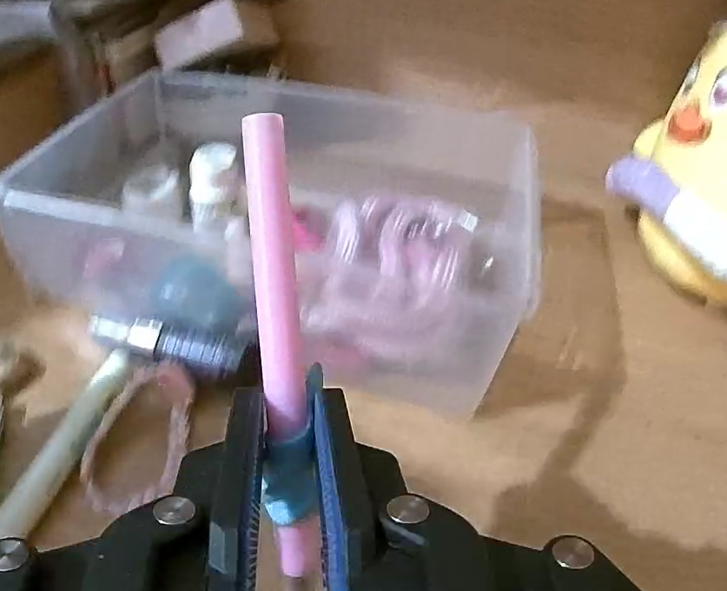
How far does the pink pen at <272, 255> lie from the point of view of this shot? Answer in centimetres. 11.3 centimetres
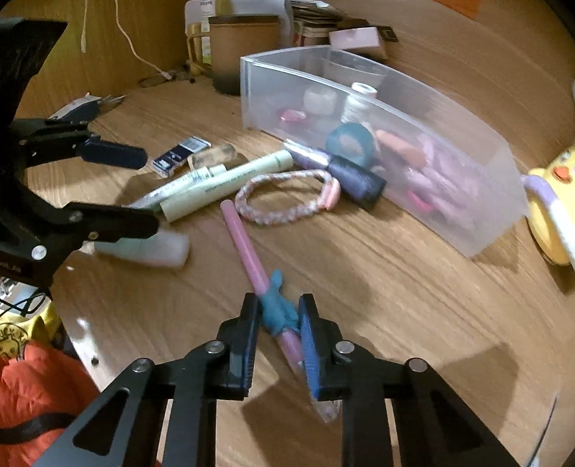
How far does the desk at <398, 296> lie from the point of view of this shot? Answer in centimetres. 14.1 centimetres
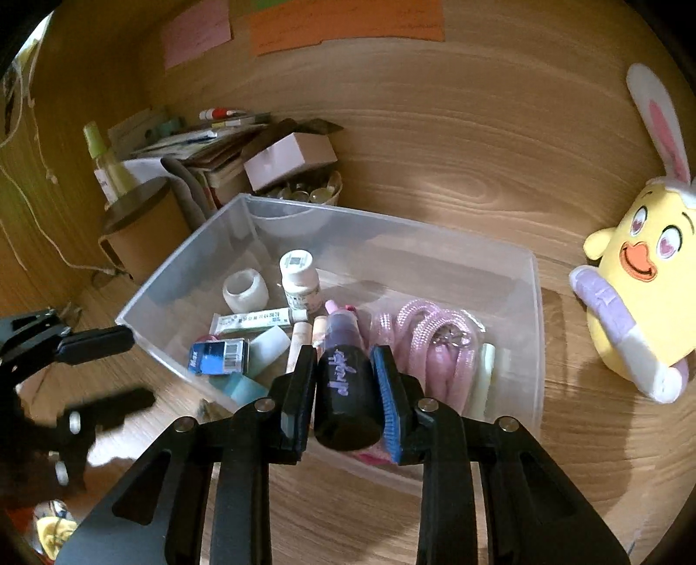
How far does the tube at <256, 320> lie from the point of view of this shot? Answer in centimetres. 20.7 centimetres
